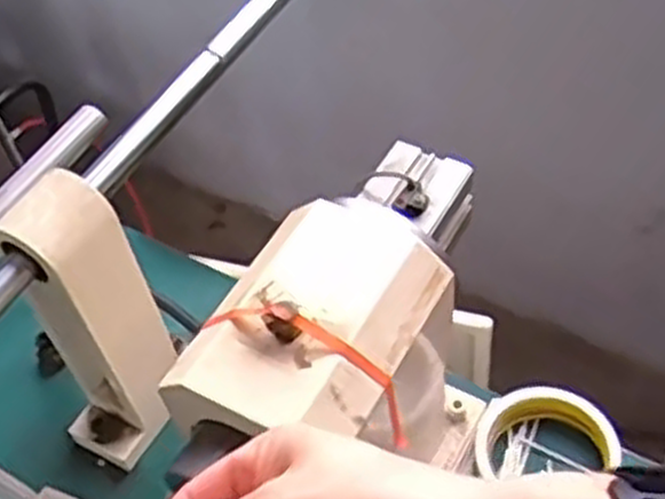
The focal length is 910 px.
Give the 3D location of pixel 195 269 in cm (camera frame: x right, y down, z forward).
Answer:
(-11.2, 1.6, 74.2)

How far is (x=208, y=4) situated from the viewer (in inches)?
61.56

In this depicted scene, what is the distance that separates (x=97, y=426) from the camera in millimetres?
640

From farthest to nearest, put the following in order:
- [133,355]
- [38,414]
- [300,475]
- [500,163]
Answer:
[500,163]
[38,414]
[133,355]
[300,475]

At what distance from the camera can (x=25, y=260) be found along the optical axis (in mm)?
499

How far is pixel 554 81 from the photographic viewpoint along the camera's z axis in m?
1.30

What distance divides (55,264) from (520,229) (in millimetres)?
1163

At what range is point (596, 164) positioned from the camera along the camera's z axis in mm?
1358

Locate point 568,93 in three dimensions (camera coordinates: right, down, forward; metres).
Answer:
(0.339, -0.224, 1.297)

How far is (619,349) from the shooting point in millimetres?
1592

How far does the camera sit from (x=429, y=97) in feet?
4.80

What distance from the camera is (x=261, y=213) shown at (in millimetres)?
1795

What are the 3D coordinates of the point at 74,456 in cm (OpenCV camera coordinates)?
(-18.2, 14.6, 64.8)

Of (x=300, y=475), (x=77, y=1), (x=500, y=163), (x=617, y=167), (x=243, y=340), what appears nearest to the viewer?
(x=300, y=475)

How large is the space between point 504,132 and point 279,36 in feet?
1.33

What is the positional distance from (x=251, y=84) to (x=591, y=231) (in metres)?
0.63

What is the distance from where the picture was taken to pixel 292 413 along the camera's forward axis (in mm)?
417

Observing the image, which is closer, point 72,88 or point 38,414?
point 38,414

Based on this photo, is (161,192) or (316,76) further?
(161,192)

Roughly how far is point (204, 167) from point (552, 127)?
755 mm

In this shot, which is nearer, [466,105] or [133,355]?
[133,355]

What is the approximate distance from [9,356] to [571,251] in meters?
1.04

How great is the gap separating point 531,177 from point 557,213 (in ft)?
0.24
